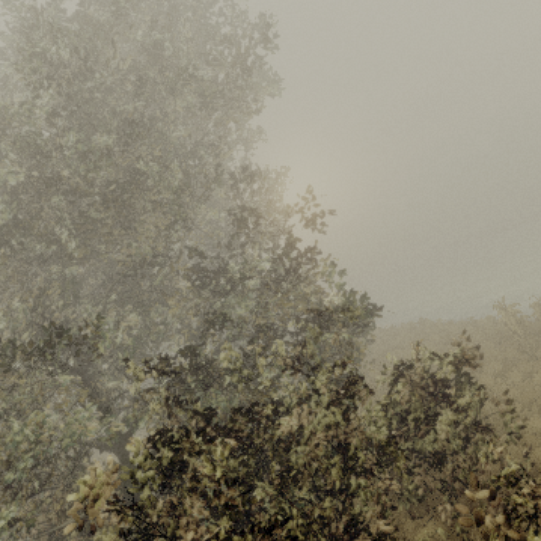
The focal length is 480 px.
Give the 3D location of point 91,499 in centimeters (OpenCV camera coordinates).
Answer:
(-140, 175, 405)

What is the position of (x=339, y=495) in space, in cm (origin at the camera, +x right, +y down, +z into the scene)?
(103, 323, 760)

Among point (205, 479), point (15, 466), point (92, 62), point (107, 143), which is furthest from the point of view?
point (92, 62)

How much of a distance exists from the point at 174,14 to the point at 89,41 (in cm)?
386

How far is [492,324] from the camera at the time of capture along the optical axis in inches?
880

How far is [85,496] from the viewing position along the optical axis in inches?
158

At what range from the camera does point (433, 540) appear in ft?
31.7

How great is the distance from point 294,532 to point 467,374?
6.77 metres

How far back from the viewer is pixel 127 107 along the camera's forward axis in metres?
9.47

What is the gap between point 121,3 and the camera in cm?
964

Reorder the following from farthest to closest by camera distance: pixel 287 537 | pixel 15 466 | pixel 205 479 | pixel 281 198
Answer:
pixel 281 198 > pixel 15 466 > pixel 205 479 > pixel 287 537

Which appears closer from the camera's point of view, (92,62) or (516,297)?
(92,62)

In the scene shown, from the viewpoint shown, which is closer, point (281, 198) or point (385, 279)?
point (281, 198)

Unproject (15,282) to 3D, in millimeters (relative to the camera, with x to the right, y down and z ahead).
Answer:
(-4899, 162, 9425)

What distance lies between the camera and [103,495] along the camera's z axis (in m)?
4.14

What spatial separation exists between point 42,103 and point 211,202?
842 cm

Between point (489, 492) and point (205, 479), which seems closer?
point (489, 492)
